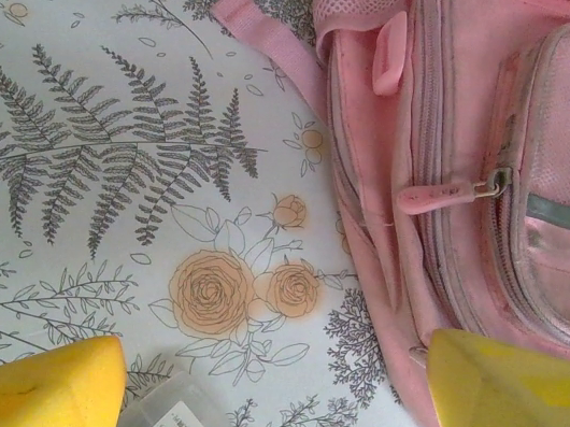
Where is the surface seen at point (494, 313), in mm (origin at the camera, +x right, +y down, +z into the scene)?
(86, 41, 176)

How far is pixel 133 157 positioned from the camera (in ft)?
0.64

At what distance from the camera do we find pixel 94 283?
0.18 metres

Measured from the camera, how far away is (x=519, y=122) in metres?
0.18

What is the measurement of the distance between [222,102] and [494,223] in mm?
140

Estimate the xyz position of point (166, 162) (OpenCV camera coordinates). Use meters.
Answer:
(-0.057, -0.024, 0.199)

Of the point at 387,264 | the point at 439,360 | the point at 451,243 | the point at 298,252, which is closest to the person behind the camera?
the point at 439,360

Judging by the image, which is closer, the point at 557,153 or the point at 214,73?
the point at 557,153

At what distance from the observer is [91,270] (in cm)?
17.8

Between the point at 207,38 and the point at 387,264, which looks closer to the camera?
the point at 387,264

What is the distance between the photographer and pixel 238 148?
0.706ft

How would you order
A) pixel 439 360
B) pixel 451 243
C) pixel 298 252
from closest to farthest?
pixel 439 360, pixel 451 243, pixel 298 252

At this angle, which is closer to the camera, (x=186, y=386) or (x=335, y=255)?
(x=186, y=386)

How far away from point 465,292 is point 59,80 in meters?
0.20

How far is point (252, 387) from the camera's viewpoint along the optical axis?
0.638ft

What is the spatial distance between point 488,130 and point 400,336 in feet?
0.34

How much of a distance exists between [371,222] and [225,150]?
81 mm

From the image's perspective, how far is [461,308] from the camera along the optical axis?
0.17 m

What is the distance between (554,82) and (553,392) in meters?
0.15

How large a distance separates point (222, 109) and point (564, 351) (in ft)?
0.63

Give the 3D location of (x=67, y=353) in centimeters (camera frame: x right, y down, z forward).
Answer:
(-4.4, 2.8, 8.3)

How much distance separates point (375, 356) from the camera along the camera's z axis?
8.73 inches

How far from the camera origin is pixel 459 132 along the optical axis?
0.18 metres
